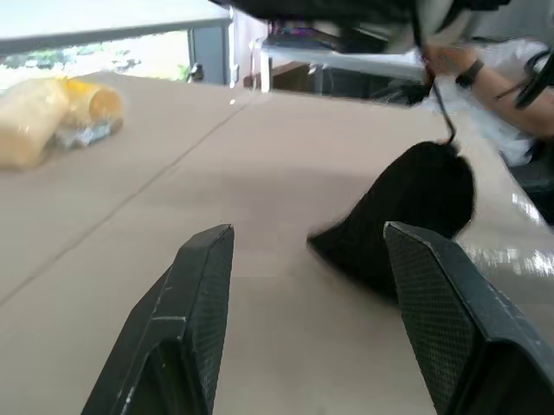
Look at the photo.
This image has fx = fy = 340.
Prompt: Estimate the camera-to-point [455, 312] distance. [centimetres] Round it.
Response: 6 cm

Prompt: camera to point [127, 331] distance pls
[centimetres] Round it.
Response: 6 cm

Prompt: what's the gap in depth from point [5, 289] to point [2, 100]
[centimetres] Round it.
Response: 15 cm

